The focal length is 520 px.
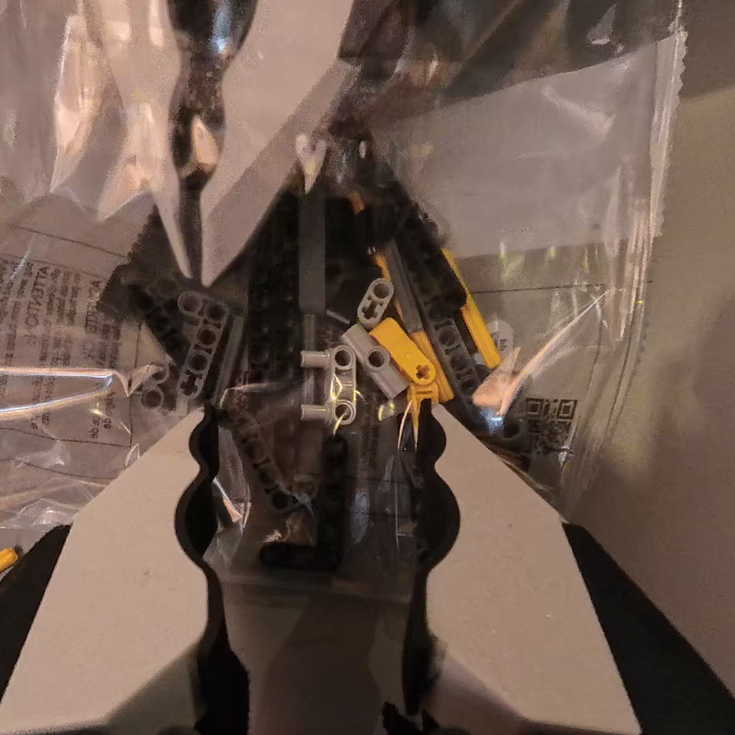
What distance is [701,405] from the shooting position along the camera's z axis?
0.173m

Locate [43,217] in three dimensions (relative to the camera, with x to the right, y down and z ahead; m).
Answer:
(-0.099, -0.044, 0.160)

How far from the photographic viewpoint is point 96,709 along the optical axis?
0.053 m

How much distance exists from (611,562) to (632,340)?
4.27 inches

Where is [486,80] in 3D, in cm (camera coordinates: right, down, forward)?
(3.7, -8.8, 19.2)

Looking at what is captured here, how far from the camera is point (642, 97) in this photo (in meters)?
0.197

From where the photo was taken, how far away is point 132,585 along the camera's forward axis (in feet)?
0.233

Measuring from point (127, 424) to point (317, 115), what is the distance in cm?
9.5

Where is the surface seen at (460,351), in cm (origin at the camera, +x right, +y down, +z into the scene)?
(2.7, -0.2, 16.1)

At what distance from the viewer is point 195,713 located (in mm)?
62

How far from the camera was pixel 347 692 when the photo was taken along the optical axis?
13.6cm

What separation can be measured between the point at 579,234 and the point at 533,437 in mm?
67

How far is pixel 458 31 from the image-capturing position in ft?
0.639

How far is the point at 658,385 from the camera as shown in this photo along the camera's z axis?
173mm

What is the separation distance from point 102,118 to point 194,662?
5.09 inches

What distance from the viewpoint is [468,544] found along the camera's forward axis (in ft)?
0.277
